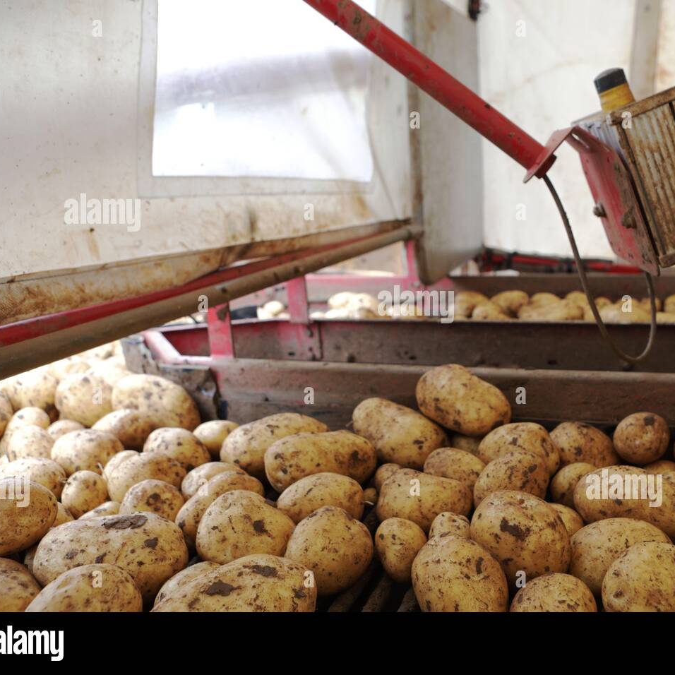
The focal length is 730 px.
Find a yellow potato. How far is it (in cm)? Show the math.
Pixel: (89, 592)
Edges: (27, 606), (137, 588)
Size in pixels = sqrt((137 - 27)**2 + (606 - 588)**2) = 111 px
Real size ~ 7.4 cm
Depth = focal length * real size / size in pixels = 730 * 7.4 / 111 = 48.7 cm
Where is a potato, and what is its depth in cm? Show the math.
Pixel: (245, 589)
Edges: (155, 604), (313, 583)
Size in pixels = sqrt((313 - 155)**2 + (604 - 583)**2) = 159 px
Real size ~ 10.7 cm
Depth = focal length * real size / size in pixels = 730 * 10.7 / 159 = 49.1 cm
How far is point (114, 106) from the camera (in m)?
0.618
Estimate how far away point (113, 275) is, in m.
0.641
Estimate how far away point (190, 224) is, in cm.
72.3
